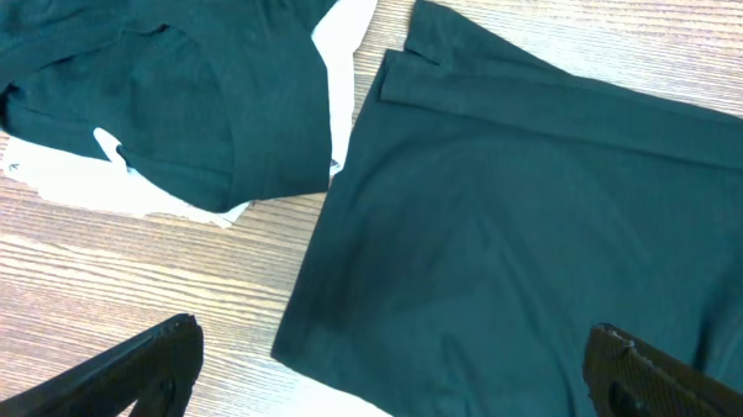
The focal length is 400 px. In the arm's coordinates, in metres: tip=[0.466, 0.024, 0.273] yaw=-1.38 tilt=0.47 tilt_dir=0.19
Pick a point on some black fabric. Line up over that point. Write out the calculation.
Black fabric: at (556, 202)
Going straight down, the gripper lands at: (393, 237)
Offset right in the image ≈ 0.149 m
Offset up in the image ≈ 0.034 m
Image right, in the arm's axes = (cos(yaw), sin(yaw)) = (cos(-1.38), sin(-1.38)) = (0.190, -0.982)
Image up, in the arm's axes = (-sin(yaw), cos(yaw)) = (0.982, 0.190)
Move = offset right * image right + offset up * image up = 0.149 * (0.190, -0.982) + 0.034 * (0.982, 0.190) = (0.062, -0.140) m
Goal = tip + move = (0.466, 0.024) + (0.062, -0.140) = (0.528, -0.116) m
Length of the move = sqrt(0.062^2 + (-0.140)^2) = 0.153 m
Lined up already (within 0.02 m)? 0.153 >= 0.02, so no
